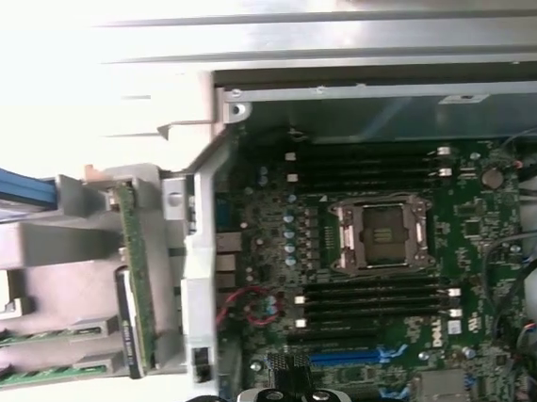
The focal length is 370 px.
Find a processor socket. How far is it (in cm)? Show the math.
Location: (382, 230)
Endpoints: (340, 236), (426, 232)
Apparent size = √((426 − 340)² + (236 − 232)²) = 86 px
True size ≈ 8.5 cm
Distance = focal length × true size ÷ apparent size = 370 × 8.5 ÷ 86 = 36.6 cm
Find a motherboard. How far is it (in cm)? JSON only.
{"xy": [351, 245], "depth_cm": 35.8}
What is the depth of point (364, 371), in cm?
36.2
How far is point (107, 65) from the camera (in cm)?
38.2
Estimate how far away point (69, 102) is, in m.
0.38
